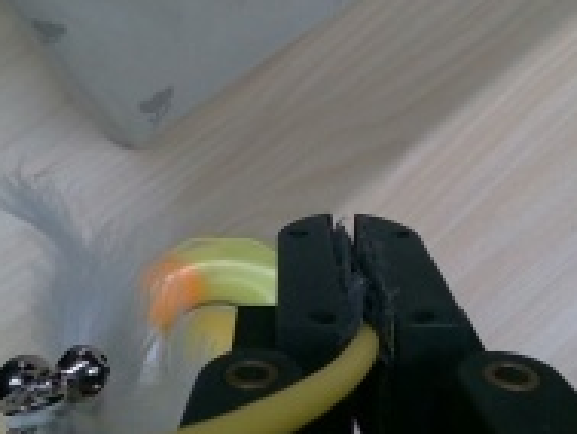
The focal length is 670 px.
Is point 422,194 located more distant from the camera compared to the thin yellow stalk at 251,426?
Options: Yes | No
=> Yes
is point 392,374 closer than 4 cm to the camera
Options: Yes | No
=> No
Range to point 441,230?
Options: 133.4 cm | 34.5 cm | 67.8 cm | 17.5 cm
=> 34.5 cm
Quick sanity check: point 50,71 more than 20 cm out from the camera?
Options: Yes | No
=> Yes
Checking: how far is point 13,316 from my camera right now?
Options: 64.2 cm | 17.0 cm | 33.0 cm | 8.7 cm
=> 33.0 cm
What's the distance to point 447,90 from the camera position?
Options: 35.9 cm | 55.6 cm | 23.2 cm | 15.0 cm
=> 35.9 cm
